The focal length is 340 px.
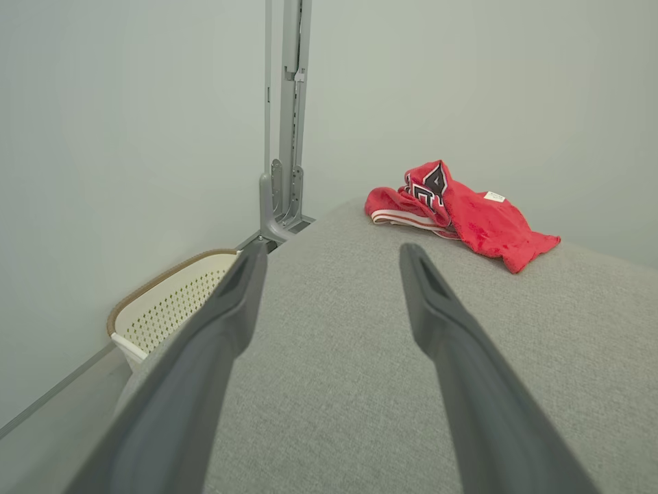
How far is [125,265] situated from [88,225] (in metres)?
0.10

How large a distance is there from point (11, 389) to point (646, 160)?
1120 millimetres

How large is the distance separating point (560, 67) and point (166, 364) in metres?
0.82

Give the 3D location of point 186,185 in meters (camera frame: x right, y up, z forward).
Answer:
(-0.279, 0.120, 0.644)

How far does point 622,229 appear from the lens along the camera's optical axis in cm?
68.6

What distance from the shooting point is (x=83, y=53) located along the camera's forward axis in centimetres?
40.3

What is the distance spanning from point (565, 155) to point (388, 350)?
2.141 ft

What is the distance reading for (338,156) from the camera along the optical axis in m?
0.92

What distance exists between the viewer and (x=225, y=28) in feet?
2.00

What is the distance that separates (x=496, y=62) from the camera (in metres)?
0.67

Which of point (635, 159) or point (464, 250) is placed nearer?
point (464, 250)

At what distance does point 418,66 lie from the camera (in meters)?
0.73

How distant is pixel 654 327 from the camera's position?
0.32 meters

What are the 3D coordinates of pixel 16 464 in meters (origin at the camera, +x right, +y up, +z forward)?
(-0.440, -0.308, 0.445)

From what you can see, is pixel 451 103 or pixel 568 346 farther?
pixel 451 103

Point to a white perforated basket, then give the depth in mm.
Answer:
(173, 309), 663 mm

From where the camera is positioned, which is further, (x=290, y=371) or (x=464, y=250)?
(x=464, y=250)

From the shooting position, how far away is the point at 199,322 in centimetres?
7.6
